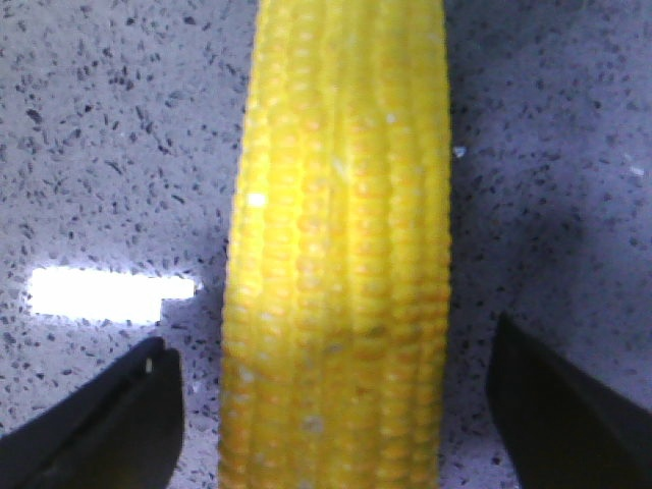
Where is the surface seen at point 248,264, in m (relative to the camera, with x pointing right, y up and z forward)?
(-0.015, -0.006, 0.102)

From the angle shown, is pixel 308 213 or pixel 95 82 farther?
pixel 95 82

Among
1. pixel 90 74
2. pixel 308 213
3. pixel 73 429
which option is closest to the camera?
pixel 73 429

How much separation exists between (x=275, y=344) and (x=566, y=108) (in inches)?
4.02

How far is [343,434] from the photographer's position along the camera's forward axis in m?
0.10

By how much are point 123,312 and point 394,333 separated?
0.08 metres

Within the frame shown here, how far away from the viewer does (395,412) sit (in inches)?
3.91

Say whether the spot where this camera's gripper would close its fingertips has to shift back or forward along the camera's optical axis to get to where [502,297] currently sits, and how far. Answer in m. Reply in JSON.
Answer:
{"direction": "forward", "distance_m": 0.026}

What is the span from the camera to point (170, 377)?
3.65 inches

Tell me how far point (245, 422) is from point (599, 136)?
118 millimetres

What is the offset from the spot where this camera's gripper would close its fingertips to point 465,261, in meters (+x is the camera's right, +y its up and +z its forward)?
(0.037, 0.024, 0.025)

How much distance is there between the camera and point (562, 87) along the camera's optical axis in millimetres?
137

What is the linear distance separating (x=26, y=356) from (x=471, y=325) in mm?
127

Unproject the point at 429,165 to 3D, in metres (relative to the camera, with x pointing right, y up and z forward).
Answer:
(0.022, 0.014, 0.101)

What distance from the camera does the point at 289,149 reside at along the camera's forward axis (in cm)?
9.7

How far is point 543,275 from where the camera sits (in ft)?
0.47

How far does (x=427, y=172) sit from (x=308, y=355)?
0.04 m

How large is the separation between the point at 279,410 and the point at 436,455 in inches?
1.49

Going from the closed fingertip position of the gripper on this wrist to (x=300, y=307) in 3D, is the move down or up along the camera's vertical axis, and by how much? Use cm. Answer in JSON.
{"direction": "up", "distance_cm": 1.8}

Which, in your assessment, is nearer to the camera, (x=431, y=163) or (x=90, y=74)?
(x=431, y=163)

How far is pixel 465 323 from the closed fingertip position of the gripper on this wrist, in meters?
0.05

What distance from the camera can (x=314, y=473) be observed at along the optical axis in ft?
0.32

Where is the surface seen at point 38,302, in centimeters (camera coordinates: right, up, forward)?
(-8.0, -1.9, 14.2)

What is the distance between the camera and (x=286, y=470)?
0.10 m

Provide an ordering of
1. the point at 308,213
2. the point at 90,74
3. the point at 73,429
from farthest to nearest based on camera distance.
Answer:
1. the point at 90,74
2. the point at 308,213
3. the point at 73,429

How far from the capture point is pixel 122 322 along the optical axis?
143 mm

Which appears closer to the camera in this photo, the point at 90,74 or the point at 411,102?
the point at 411,102
